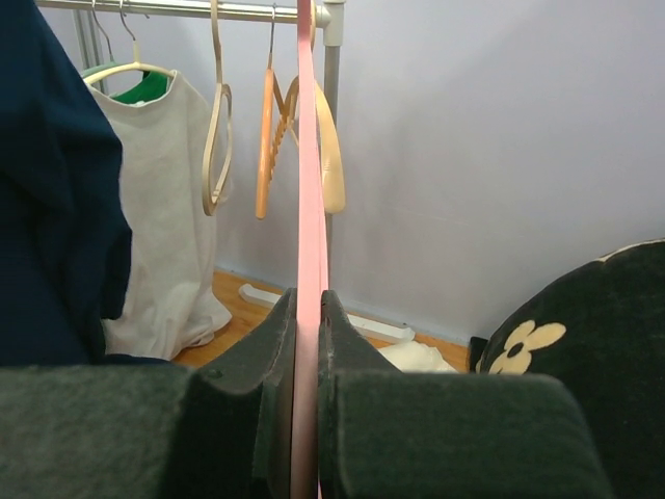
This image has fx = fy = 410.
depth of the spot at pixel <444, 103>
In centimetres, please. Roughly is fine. Somewhere near 66 centimetres.
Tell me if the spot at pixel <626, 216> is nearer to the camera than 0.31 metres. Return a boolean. False
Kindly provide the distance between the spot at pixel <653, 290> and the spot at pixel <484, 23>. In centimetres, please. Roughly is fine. 43 centimetres or so.
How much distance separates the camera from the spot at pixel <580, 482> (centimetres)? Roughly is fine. Roughly 3 centimetres from the viewpoint.
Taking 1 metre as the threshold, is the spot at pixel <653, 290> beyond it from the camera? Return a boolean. False
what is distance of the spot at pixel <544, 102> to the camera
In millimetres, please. The depth is 605 millimetres.
